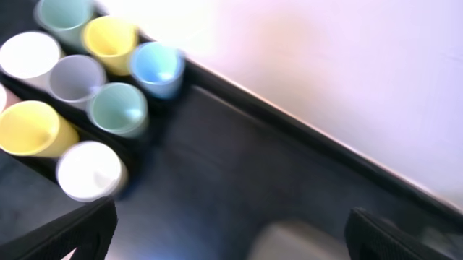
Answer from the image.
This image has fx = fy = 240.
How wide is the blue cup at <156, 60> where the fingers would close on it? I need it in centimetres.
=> 7.7 cm
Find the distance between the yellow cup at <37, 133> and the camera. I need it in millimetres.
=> 329 mm
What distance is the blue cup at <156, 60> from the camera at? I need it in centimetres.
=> 36.4 cm
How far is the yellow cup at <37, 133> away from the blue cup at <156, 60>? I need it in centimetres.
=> 19.6 cm
